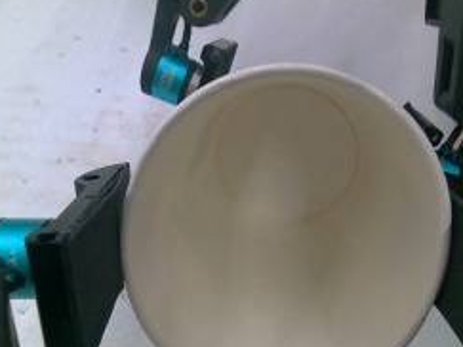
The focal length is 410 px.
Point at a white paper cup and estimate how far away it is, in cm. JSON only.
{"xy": [284, 237], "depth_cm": 14.0}
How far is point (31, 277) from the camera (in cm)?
7.8
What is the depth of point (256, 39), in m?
0.249
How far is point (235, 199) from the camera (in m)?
0.148
